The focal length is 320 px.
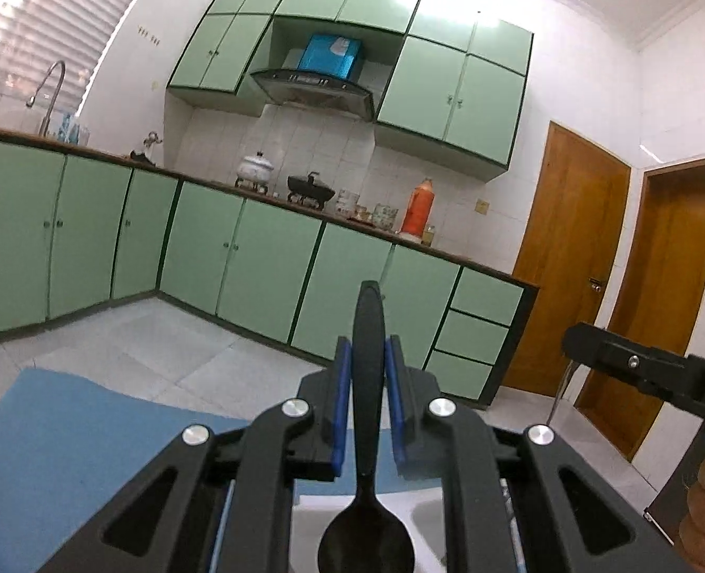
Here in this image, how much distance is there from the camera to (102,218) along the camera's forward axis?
115.0cm

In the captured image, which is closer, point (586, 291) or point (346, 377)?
point (346, 377)

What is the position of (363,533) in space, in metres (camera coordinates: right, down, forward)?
(0.002, 0.085, 0.087)

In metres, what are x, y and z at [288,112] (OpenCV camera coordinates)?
(-0.481, -1.248, 2.074)

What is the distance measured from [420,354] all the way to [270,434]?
1.653 m

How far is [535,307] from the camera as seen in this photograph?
6.884ft

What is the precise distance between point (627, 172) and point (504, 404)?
6.987 ft

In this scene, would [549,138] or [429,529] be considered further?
[549,138]

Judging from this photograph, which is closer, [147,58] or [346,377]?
[346,377]

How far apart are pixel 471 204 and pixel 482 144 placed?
544 mm

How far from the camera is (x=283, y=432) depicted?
71 mm

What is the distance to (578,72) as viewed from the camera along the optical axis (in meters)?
1.734

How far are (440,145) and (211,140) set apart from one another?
1713 mm

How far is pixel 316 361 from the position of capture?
1727 mm

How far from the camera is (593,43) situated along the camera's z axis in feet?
5.390

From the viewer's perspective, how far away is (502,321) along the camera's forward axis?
5.159 feet

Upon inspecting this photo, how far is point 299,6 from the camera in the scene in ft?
4.957

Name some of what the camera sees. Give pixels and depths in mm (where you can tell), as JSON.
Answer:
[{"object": "black spoon", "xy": [368, 549]}, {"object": "white utensil holder", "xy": [313, 512], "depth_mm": 138}, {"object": "wooden door", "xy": [565, 259], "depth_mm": 2019}]
